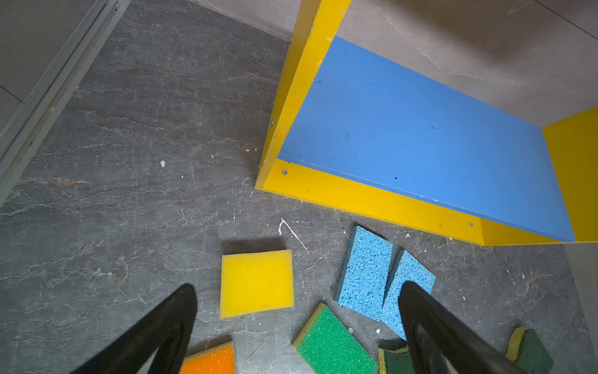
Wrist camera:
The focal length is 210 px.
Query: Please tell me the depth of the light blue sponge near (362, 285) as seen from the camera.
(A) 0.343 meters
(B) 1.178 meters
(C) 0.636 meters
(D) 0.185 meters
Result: A
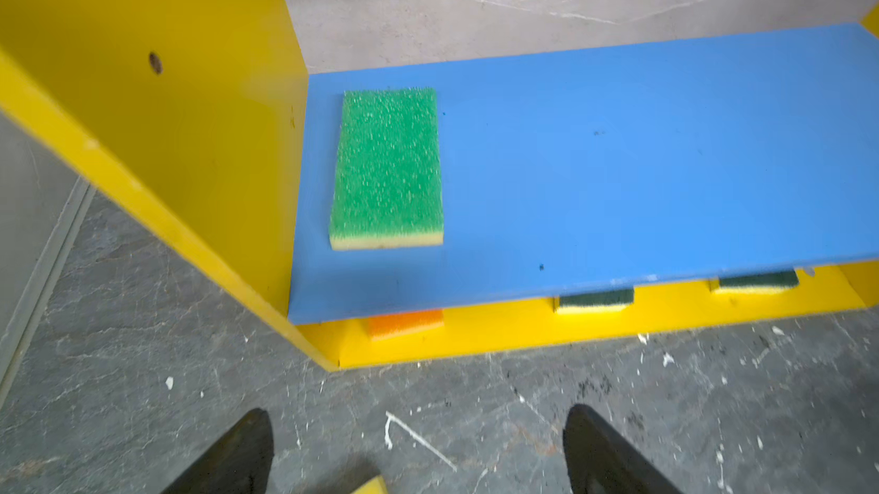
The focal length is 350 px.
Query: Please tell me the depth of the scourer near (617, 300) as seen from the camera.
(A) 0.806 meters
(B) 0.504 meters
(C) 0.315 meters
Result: C
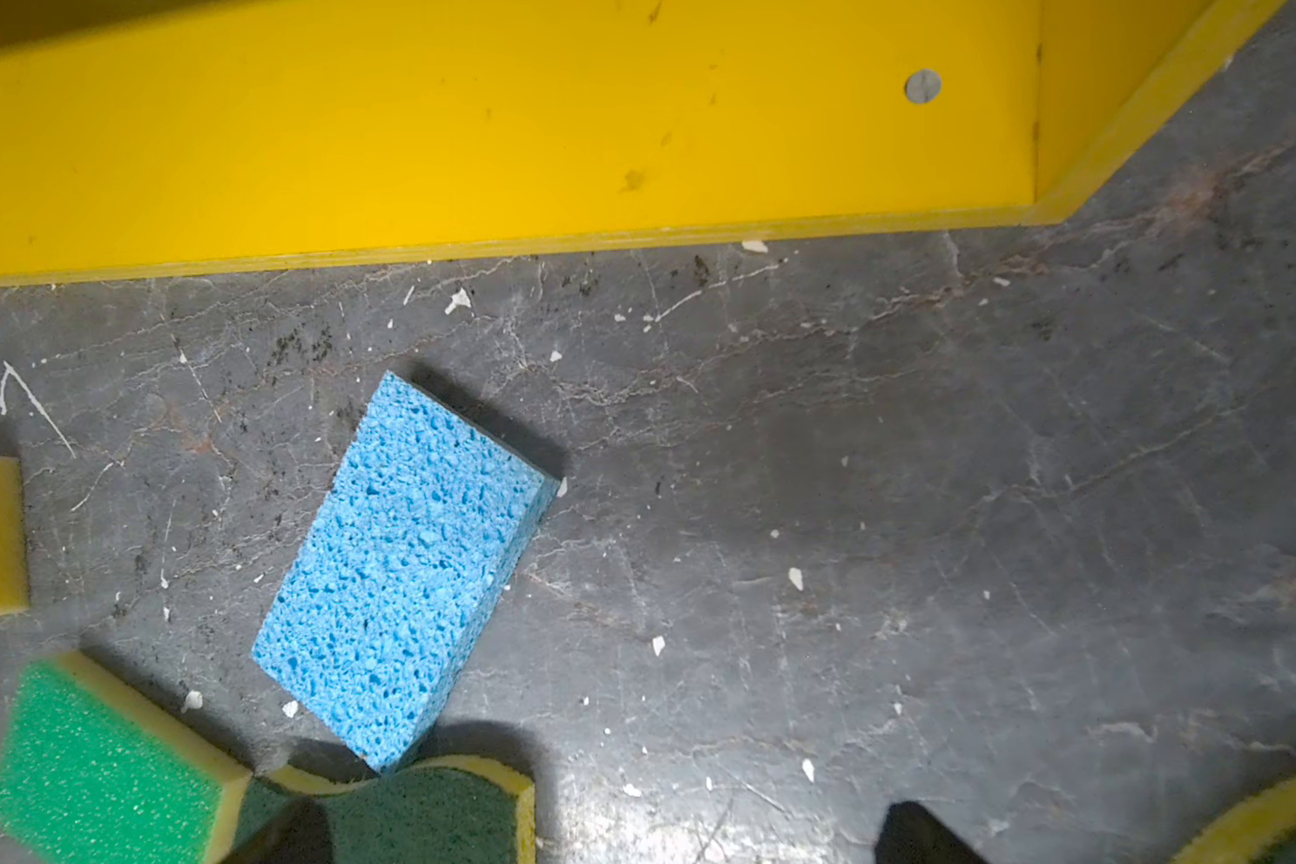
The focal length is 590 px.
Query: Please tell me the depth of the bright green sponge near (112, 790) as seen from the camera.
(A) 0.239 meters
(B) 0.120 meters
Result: A
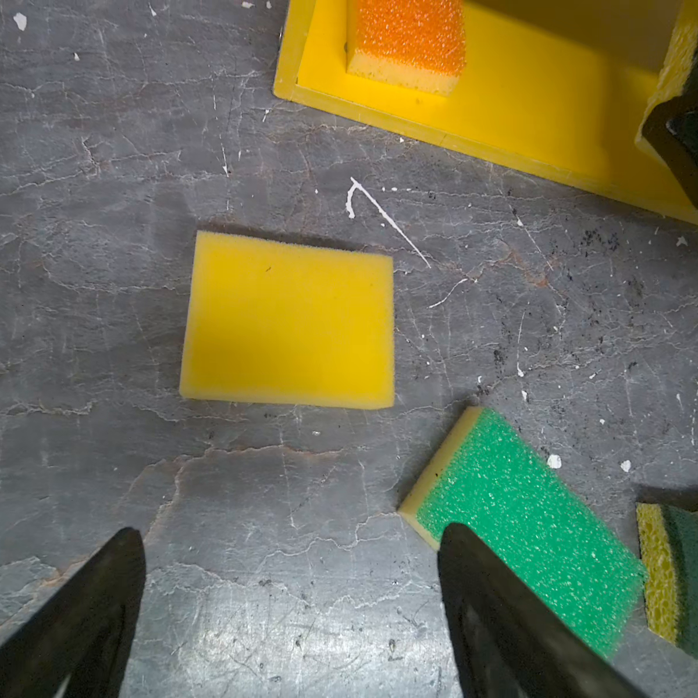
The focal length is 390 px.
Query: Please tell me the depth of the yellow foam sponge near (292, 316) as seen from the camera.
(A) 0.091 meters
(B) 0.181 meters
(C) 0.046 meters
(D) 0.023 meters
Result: B
